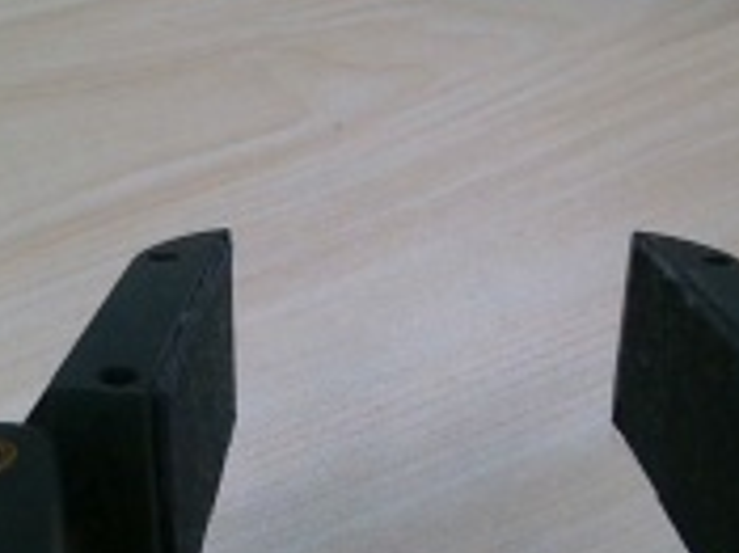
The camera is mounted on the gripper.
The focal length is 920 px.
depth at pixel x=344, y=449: 16.0 centimetres.
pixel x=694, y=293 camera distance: 9.4 centimetres.
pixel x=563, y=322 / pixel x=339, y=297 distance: 4.3 centimetres.
